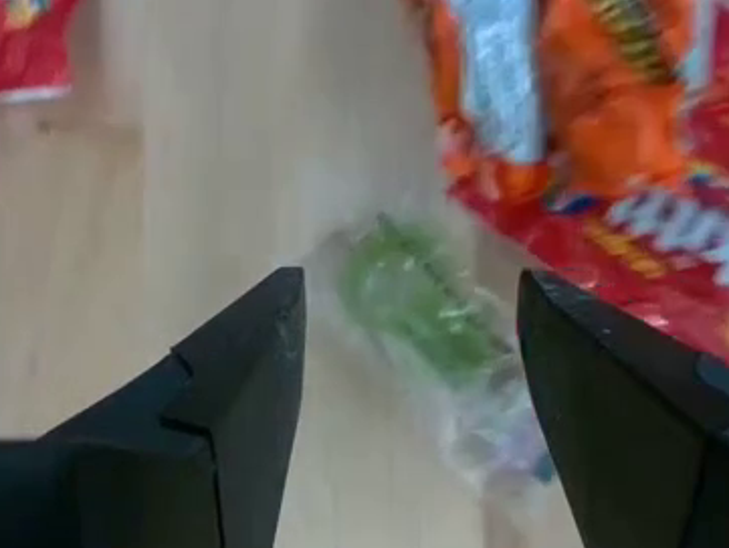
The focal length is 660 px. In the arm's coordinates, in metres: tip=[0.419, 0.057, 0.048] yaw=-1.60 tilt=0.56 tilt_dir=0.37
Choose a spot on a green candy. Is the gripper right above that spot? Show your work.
Green candy: at (419, 304)
Spot straight below the gripper: (454, 302)
Error right in the picture ~ -0.008 m
Error up in the picture ~ 0.000 m
Picture right, in the arm's axes = (cos(yaw), sin(yaw)) = (cos(-1.60), sin(-1.60)) = (-0.029, -1.000)
Picture up, in the arm's axes = (-sin(yaw), cos(yaw)) = (1.000, -0.029)
Move = error right * picture right + error up * picture up = -0.008 * (-0.029, -1.000) + 0.000 * (1.000, -0.029) = (0.000, 0.008) m
Target = tip + move = (0.419, 0.057) + (0.000, 0.008) = (0.419, 0.065) m
Distance to move = sqrt(0.000**2 + 0.008**2) = 0.008 m
Lined up (within 0.02 m)? 0.008 < 0.02, so yes
